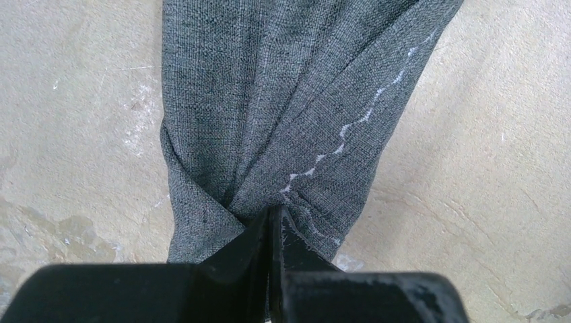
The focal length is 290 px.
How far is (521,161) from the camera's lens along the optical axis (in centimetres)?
16.2

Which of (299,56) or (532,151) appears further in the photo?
(532,151)

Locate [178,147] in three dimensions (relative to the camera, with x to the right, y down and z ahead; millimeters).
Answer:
(-49, -7, 127)

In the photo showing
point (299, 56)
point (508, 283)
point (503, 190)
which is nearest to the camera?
point (299, 56)

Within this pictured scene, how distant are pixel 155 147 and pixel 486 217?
0.191m

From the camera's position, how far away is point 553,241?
0.593 feet

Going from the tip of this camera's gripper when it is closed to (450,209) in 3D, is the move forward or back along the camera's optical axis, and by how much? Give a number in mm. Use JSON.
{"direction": "forward", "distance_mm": 20}

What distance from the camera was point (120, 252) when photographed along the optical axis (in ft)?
0.527

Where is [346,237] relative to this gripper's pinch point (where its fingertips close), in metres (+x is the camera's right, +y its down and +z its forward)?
(0.041, 0.018, 0.021)

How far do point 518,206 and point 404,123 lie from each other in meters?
0.092

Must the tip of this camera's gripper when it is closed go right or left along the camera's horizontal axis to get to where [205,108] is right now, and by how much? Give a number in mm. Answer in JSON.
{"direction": "left", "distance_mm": 29}

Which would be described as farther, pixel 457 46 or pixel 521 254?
pixel 521 254

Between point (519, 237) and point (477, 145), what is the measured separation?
7.2 centimetres

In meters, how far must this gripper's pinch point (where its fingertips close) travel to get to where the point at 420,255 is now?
0.097

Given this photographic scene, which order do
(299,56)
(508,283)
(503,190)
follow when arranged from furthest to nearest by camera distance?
(508,283) > (503,190) > (299,56)

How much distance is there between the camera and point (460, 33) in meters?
0.138

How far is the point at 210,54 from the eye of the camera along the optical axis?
120 millimetres

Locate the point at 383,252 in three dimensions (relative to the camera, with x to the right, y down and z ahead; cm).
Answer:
(5.6, 5.3, 17.4)

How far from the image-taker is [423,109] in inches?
5.84

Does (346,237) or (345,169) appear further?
(346,237)

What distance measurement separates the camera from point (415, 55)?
121 mm

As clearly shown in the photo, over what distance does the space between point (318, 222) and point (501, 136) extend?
11.1 cm

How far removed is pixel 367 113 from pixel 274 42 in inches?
1.95

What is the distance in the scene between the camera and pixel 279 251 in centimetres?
9.0

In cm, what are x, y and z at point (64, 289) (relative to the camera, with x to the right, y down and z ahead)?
(-2.6, 1.5, 3.3)

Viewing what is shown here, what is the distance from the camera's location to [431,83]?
0.144 metres

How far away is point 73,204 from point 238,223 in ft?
0.300
